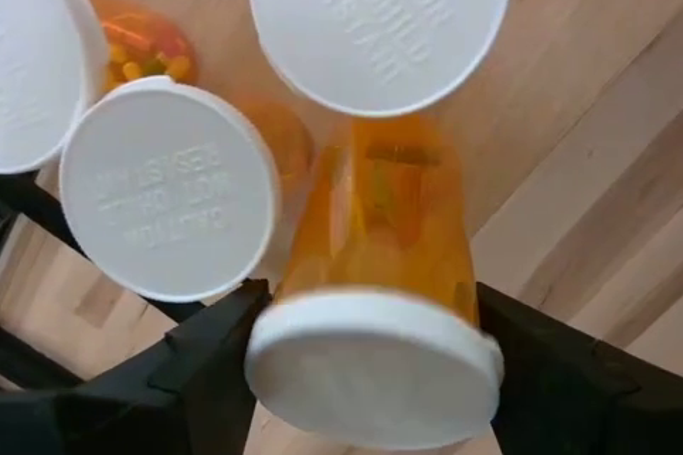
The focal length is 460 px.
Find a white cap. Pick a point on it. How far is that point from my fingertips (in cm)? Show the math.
Where the fingertips would meet: pixel (374, 303), depth ≈ 11.0 cm
White cap: pixel (374, 370), depth ≈ 7.8 cm
Forward = object depth - fingertip depth = 7.8 - 11.0 = -3.2 cm
Right of the fingertips ≈ -0.3 cm
Down from the fingertips ≈ 0.6 cm
Distance = sqrt(forward^2 + right^2 + down^2) = sqrt((-3.2)^2 + (-0.3)^2 + 0.6^2) = 3.3 cm
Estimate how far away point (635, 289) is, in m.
0.307
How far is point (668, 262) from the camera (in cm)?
29.9
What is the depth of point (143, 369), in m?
0.064
